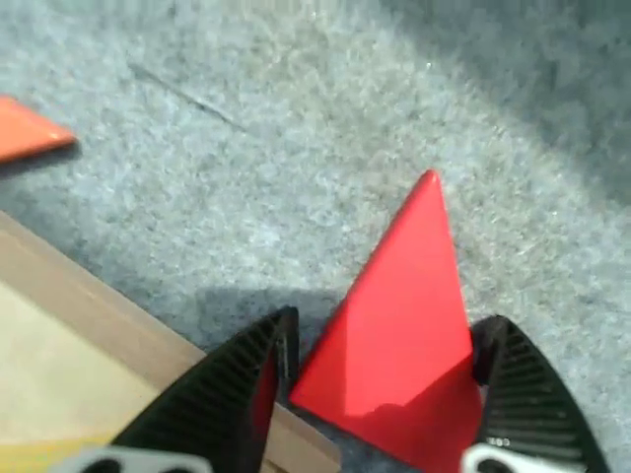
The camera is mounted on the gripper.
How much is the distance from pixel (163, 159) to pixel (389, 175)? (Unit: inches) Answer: 2.3in.
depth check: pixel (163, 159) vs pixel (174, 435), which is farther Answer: Pixel (163, 159).
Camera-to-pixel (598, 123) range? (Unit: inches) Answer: 4.6in.
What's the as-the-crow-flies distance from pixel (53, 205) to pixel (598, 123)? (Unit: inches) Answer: 5.6in.
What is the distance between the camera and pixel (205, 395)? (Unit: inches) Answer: 3.5in.
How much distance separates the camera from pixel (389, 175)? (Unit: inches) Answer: 4.6in.
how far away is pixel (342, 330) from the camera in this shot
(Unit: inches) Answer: 4.5in.
